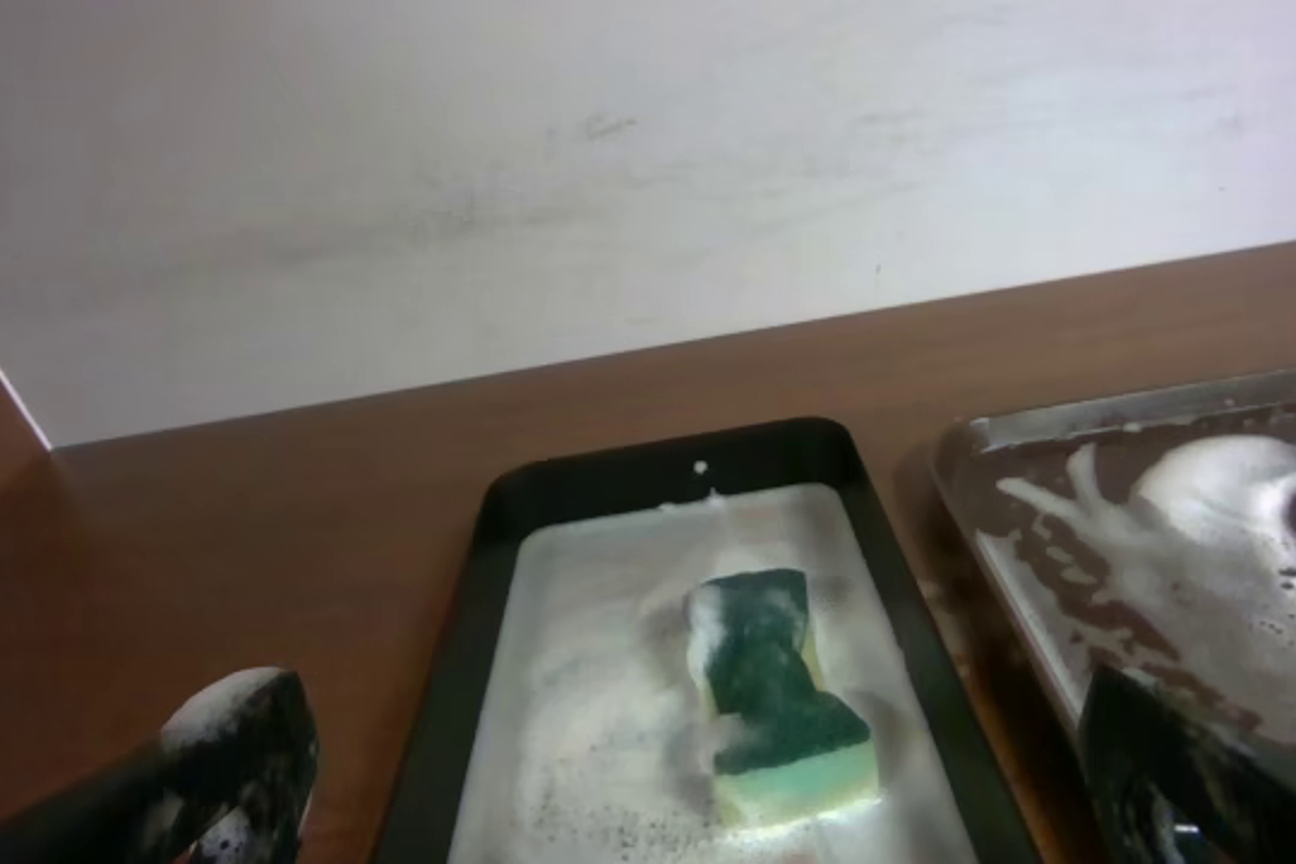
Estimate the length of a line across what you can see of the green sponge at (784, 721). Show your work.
Actual size ~ 9.3 cm
Edges: (756, 574), (803, 816)
Size in the image = sqrt((803 - 756)**2 + (816 - 574)**2) = 247 px
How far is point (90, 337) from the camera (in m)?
0.602
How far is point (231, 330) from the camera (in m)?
0.604
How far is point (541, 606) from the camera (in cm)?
37.2
